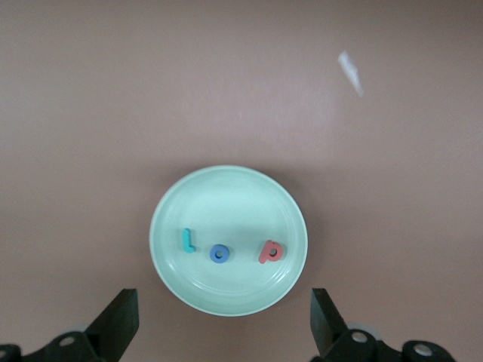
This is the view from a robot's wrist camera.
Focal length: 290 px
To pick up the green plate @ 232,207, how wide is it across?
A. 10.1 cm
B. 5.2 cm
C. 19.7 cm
C

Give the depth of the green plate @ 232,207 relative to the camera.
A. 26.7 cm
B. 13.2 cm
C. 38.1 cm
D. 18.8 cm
C

